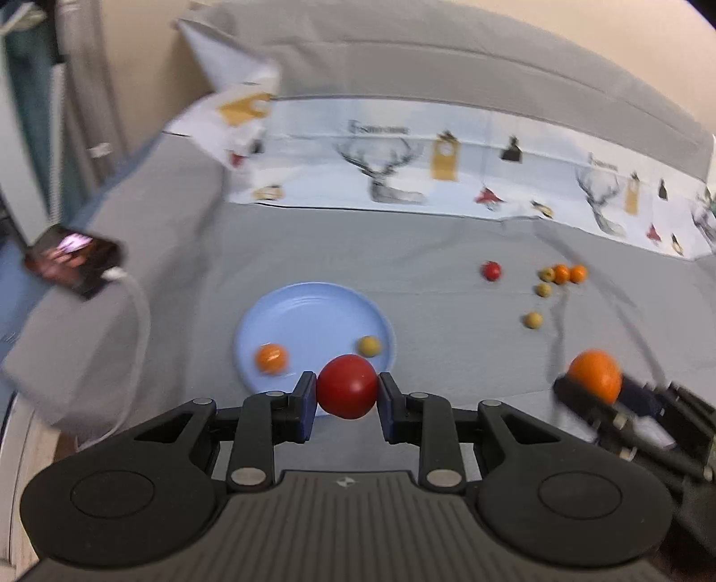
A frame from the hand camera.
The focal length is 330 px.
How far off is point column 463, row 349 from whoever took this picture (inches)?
17.2

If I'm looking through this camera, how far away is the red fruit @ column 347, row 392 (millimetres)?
136

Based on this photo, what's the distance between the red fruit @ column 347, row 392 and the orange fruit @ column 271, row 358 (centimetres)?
25.6

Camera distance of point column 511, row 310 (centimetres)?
48.6

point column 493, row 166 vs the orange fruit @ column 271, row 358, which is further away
point column 493, row 166

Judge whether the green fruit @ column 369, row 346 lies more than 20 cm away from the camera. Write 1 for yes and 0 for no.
1

